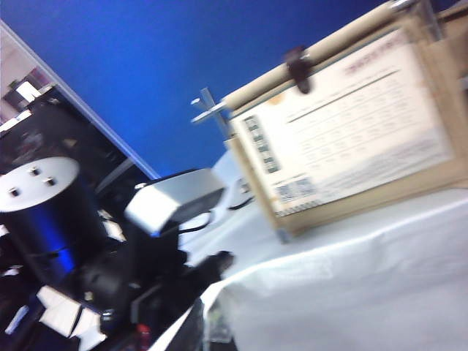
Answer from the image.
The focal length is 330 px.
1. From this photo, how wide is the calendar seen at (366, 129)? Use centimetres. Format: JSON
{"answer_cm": 11.2}
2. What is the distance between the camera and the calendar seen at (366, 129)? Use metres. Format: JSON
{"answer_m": 0.278}
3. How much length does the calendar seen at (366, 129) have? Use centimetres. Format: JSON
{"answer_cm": 16.5}
